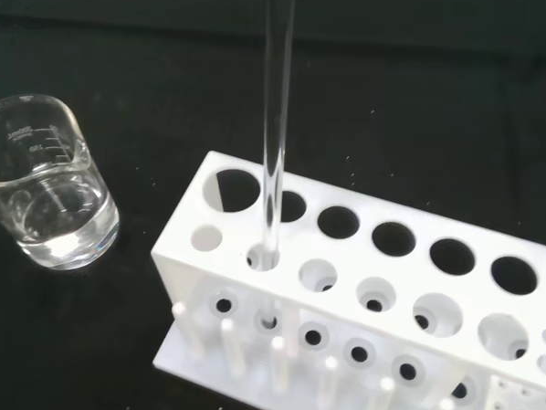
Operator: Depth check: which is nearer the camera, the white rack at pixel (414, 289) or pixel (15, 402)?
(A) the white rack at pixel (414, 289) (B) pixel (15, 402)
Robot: A
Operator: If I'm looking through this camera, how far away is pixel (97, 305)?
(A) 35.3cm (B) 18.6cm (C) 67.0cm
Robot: A
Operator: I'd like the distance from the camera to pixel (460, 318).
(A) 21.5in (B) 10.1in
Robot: B
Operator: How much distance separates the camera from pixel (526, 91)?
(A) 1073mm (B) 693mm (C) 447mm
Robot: C
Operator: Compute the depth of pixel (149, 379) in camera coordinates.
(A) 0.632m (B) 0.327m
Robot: B
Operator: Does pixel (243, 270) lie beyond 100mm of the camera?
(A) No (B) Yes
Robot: B
